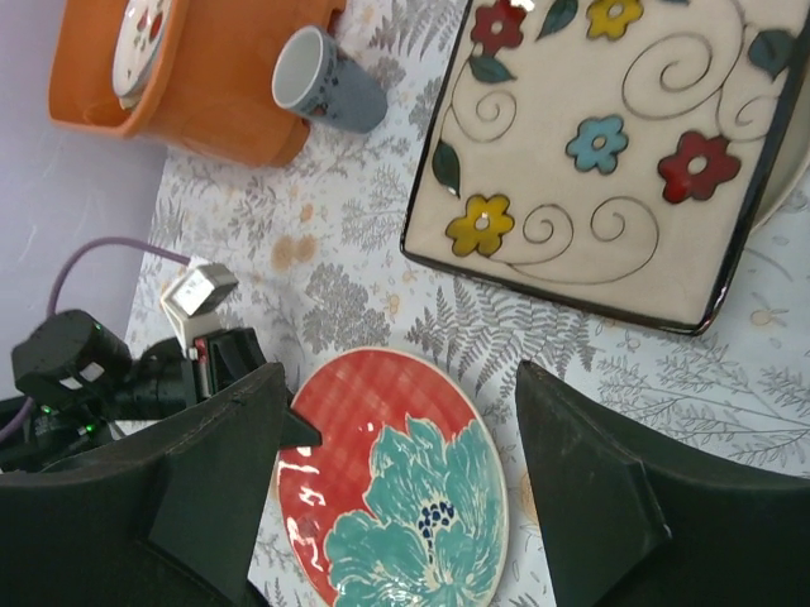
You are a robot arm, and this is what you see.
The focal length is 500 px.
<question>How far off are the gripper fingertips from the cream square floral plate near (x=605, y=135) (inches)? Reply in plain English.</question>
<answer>It measures 8.5 inches.</answer>
